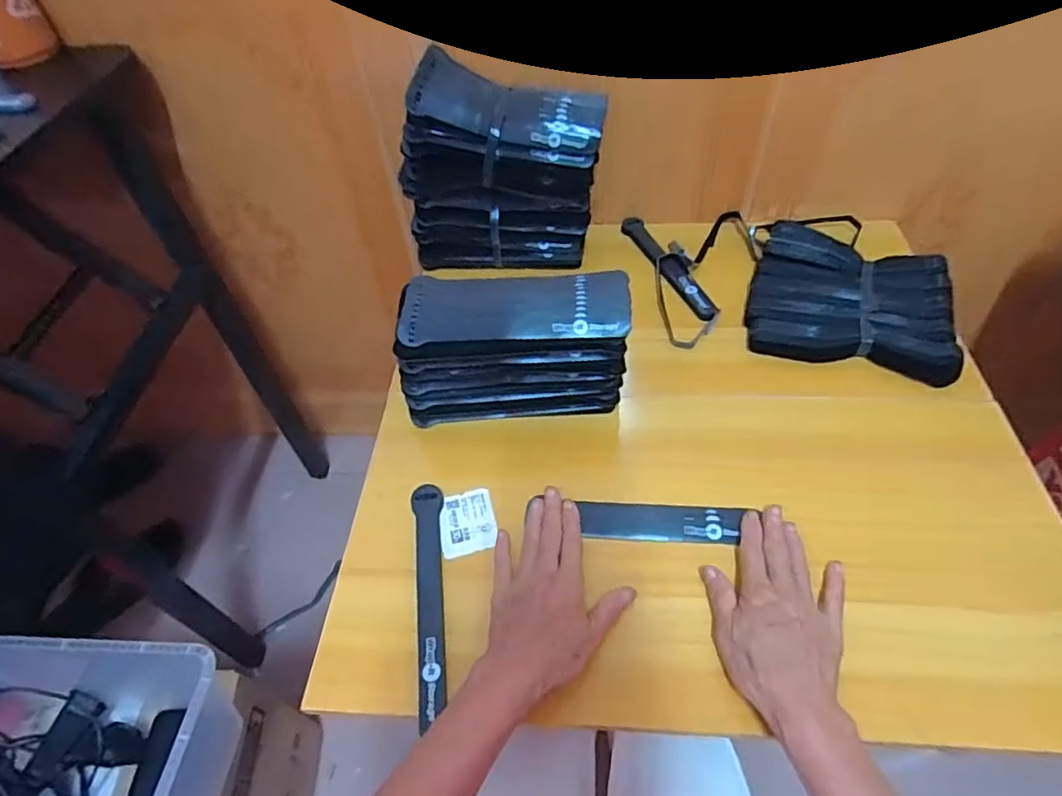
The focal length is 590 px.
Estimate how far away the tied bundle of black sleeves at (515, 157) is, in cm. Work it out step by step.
Edge pixels: (435, 44), (435, 270)
Real span: about 26.0 cm
Span in pixels = 270 - 44 = 226 px
Distance = focal length * real span / span in pixels = 590 * 26.0 / 226 = 67.9 cm
